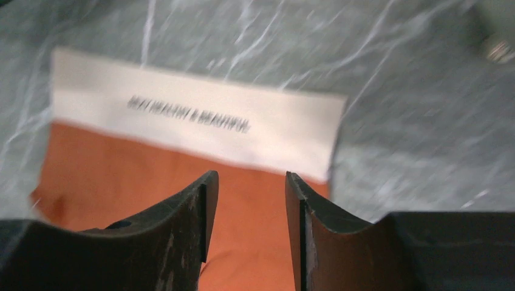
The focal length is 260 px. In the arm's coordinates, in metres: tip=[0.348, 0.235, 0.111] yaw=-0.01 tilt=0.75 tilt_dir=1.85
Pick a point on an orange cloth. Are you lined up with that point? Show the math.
Orange cloth: pixel (110, 175)
Going straight down, the gripper lands at: (284, 148)
Offset right in the image ~ -0.193 m
Offset up in the image ~ -0.037 m
Image right, in the arm's axes = (cos(yaw), sin(yaw)) = (cos(-0.01), sin(-0.01)) = (1.000, -0.010)
Image up, in the arm's axes = (-sin(yaw), cos(yaw)) = (0.010, 1.000)
Move = offset right * image right + offset up * image up = -0.193 * (1.000, -0.010) + (-0.037) * (0.010, 1.000) = (-0.193, -0.035) m
Goal = tip + move = (0.348, 0.235) + (-0.193, -0.035) = (0.155, 0.200) m
Length of the move = sqrt((-0.193)**2 + (-0.035)**2) = 0.196 m
Lined up (within 0.02 m)? 0.196 >= 0.02, so no
